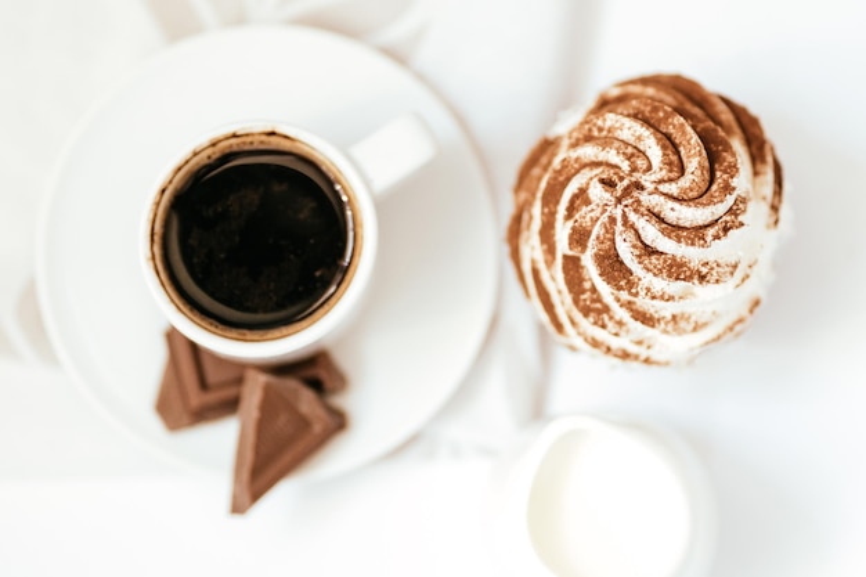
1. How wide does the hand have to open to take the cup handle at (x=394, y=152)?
~0.014m.
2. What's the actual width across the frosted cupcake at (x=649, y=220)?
~0.072m.
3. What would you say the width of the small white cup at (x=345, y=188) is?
~0.060m.
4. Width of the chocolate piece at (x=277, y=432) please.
~0.023m.
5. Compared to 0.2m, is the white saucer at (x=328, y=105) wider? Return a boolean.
False
